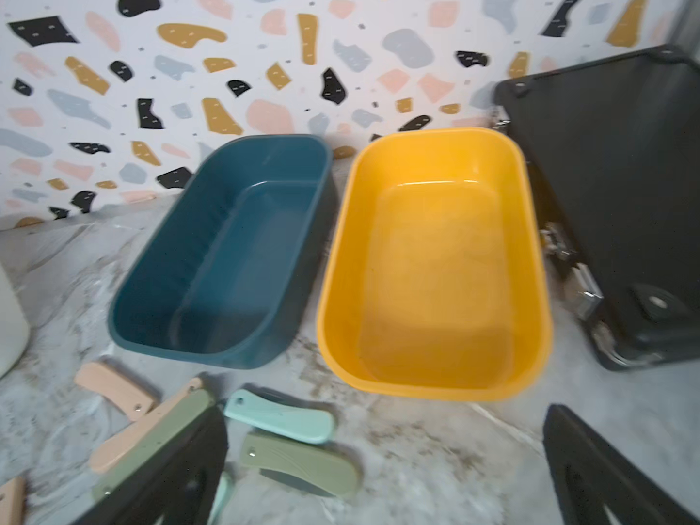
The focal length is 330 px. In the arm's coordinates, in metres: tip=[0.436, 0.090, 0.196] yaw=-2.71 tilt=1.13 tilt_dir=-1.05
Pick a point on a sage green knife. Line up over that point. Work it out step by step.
Sage green knife: at (298, 463)
Going straight down, the gripper lands at: (436, 474)
Gap right in the image ≈ -0.100 m
Gap up in the image ≈ 0.006 m
Image right, in the arm's axes = (cos(yaw), sin(yaw)) = (cos(-2.71), sin(-2.71)) = (-0.908, -0.418)
Image up, in the arm's axes = (-sin(yaw), cos(yaw)) = (0.418, -0.908)
Move = gap right × image right + gap up × image up = -0.100 × (-0.908, -0.418) + 0.006 × (0.418, -0.908) = (0.093, 0.036) m
New position = tip + move = (0.436, 0.090) + (0.093, 0.036) = (0.529, 0.126) m
Distance to move = √(0.093² + 0.036²) = 0.100 m
Lined up before moving (within 0.02 m)? 0.100 ≥ 0.02, so no
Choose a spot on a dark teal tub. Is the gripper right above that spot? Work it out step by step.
Dark teal tub: at (230, 260)
Going straight down, the gripper lands at: (436, 474)
Gap right in the image ≈ -0.214 m
Gap up in the image ≈ 0.186 m
Image right, in the arm's axes = (cos(yaw), sin(yaw)) = (cos(-2.71), sin(-2.71)) = (-0.908, -0.418)
Image up, in the arm's axes = (-sin(yaw), cos(yaw)) = (0.418, -0.908)
Move = gap right × image right + gap up × image up = -0.214 × (-0.908, -0.418) + 0.186 × (0.418, -0.908) = (0.272, -0.079) m
New position = tip + move = (0.436, 0.090) + (0.272, -0.079) = (0.708, 0.011) m
Distance to move = √(0.272² + (-0.079)²) = 0.283 m
Lined up (within 0.02 m)? 0.283 ≥ 0.02, so no
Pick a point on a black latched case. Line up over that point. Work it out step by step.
Black latched case: at (684, 201)
Going straight down, the gripper lands at: (436, 474)
Gap right in the image ≈ 0.208 m
Gap up in the image ≈ 0.158 m
Image right, in the arm's axes = (cos(yaw), sin(yaw)) = (cos(-2.71), sin(-2.71)) = (-0.908, -0.418)
Image up, in the arm's axes = (-sin(yaw), cos(yaw)) = (0.418, -0.908)
Move = gap right × image right + gap up × image up = 0.208 × (-0.908, -0.418) + 0.158 × (0.418, -0.908) = (-0.123, -0.230) m
New position = tip + move = (0.436, 0.090) + (-0.123, -0.230) = (0.313, -0.140) m
Distance to move = √((-0.123)² + (-0.230)²) = 0.261 m
Lined up before moving (within 0.02 m)? 0.261 ≥ 0.02, so no
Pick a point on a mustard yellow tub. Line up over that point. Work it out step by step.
Mustard yellow tub: at (432, 271)
Going straight down, the gripper lands at: (436, 474)
Gap right in the image ≈ 0.009 m
Gap up in the image ≈ 0.152 m
Image right, in the arm's axes = (cos(yaw), sin(yaw)) = (cos(-2.71), sin(-2.71)) = (-0.908, -0.418)
Image up, in the arm's axes = (-sin(yaw), cos(yaw)) = (0.418, -0.908)
Move = gap right × image right + gap up × image up = 0.009 × (-0.908, -0.418) + 0.152 × (0.418, -0.908) = (0.055, -0.142) m
New position = tip + move = (0.436, 0.090) + (0.055, -0.142) = (0.491, -0.052) m
Distance to move = √(0.055² + (-0.142)²) = 0.152 m
Lined up before moving (within 0.02 m)? 0.152 ≥ 0.02, so no
